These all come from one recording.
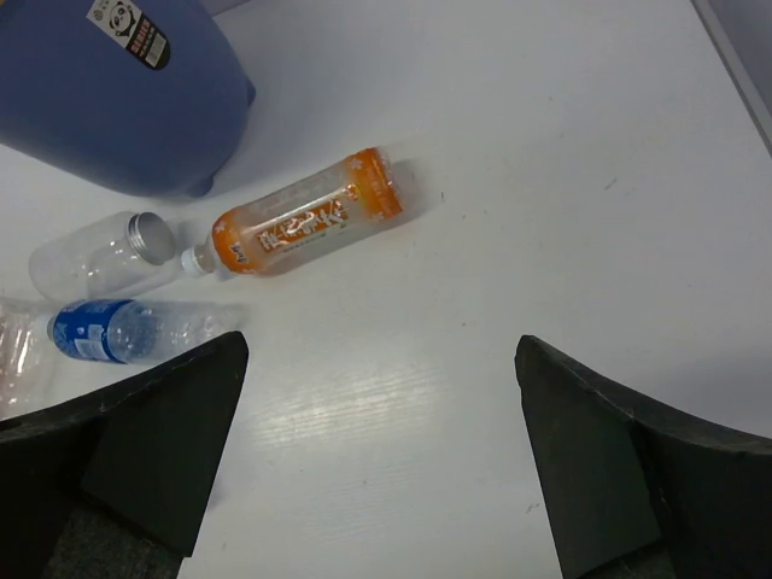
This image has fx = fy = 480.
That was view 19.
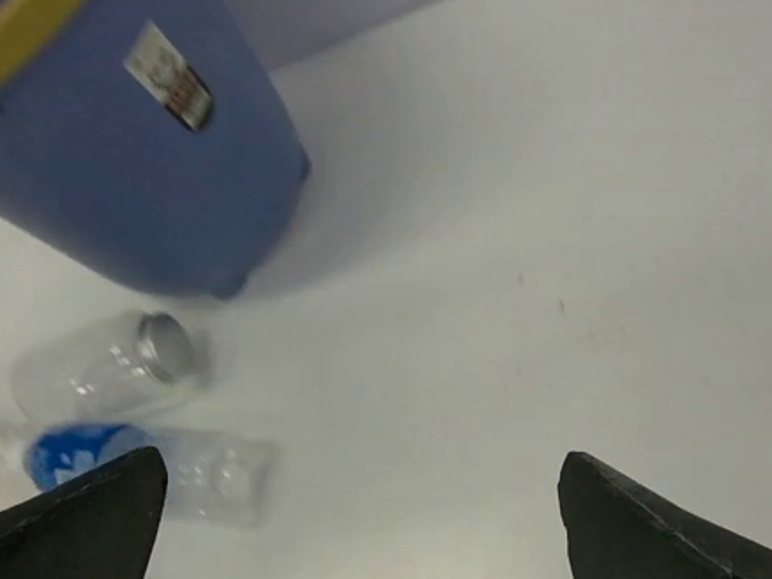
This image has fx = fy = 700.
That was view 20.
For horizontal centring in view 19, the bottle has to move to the right.
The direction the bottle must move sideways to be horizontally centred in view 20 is right.
